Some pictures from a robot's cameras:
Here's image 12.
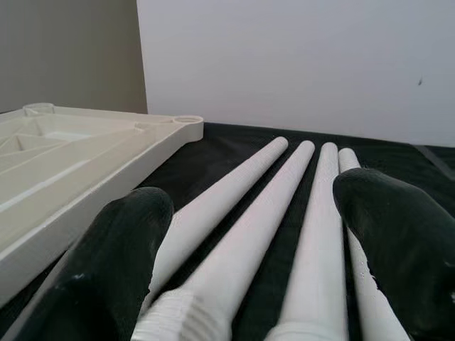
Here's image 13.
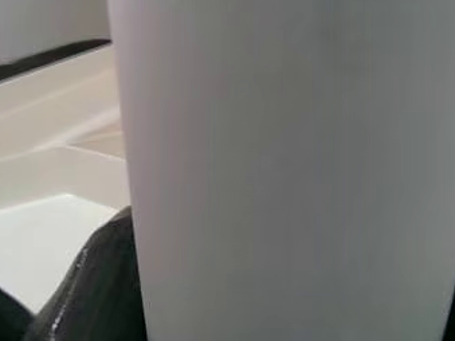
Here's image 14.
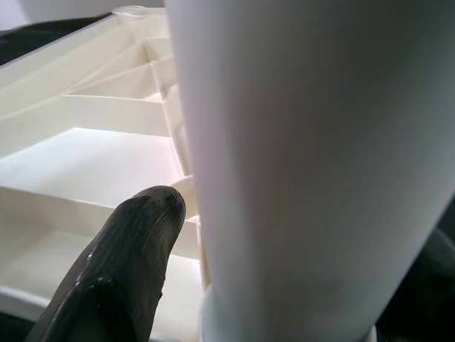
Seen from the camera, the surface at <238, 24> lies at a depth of 2.8 in.
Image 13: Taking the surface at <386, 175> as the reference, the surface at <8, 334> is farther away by 4.0 in.
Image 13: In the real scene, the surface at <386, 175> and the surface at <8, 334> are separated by 5.3 in, point to point.
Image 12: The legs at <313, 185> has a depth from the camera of 11.0 in.
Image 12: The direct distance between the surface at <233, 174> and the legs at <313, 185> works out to 3.1 in.
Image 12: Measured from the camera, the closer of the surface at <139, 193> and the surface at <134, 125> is the surface at <139, 193>.
